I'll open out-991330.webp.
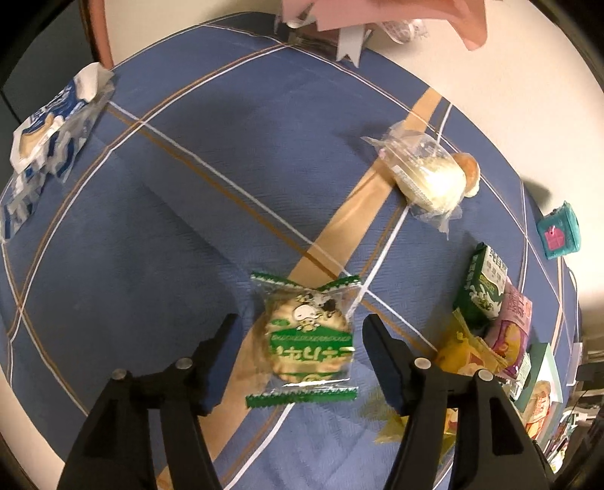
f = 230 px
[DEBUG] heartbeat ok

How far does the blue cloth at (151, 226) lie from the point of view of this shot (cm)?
13.2
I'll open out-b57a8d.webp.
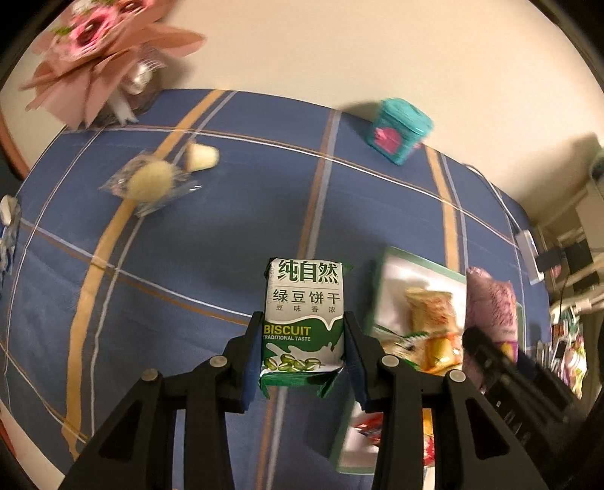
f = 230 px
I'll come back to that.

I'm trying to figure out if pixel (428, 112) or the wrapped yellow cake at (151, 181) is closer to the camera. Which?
wrapped yellow cake at (151, 181)
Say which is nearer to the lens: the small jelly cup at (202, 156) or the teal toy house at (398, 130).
small jelly cup
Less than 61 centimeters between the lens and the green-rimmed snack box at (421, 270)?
yes
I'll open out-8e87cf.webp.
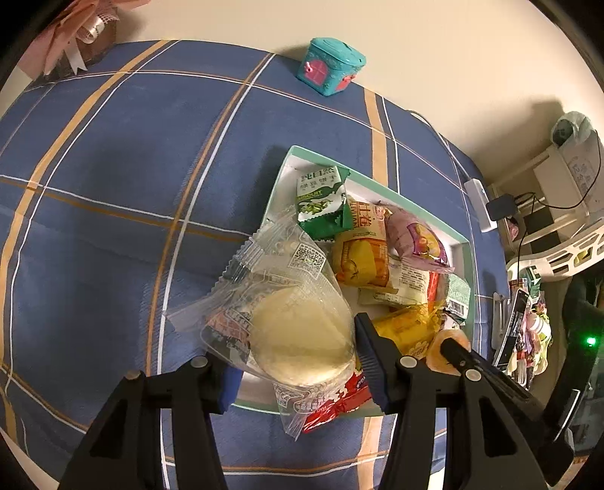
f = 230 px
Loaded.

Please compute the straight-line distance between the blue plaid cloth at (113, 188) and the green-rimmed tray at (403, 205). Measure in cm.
31.7
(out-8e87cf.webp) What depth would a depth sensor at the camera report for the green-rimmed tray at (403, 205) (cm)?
25.3
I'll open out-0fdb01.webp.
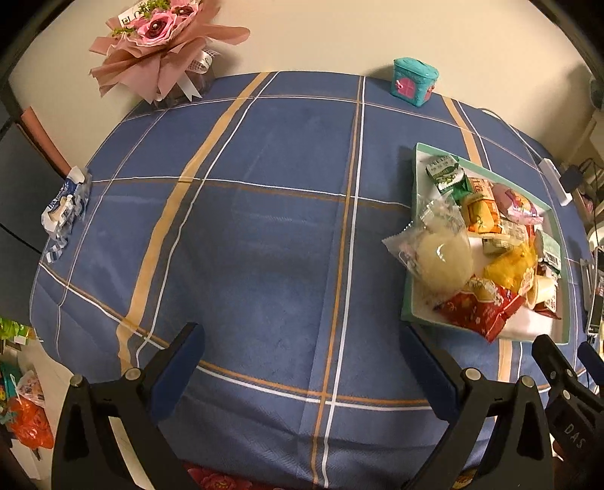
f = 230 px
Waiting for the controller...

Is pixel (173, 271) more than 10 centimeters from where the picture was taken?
yes
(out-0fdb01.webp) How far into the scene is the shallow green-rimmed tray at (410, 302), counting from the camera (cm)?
18.1
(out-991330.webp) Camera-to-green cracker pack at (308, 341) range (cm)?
11.7
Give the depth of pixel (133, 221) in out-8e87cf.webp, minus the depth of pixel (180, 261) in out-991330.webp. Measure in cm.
3.3
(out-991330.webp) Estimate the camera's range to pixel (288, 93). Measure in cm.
18.7
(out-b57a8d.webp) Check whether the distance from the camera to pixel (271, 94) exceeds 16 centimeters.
yes
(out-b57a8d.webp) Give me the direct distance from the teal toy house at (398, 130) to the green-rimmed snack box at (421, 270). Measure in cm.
20.3
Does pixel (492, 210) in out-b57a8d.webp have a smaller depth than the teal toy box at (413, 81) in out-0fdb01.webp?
no
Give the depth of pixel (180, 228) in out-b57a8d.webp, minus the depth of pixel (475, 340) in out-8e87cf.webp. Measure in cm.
-5.4
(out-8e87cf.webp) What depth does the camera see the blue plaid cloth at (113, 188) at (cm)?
16.1
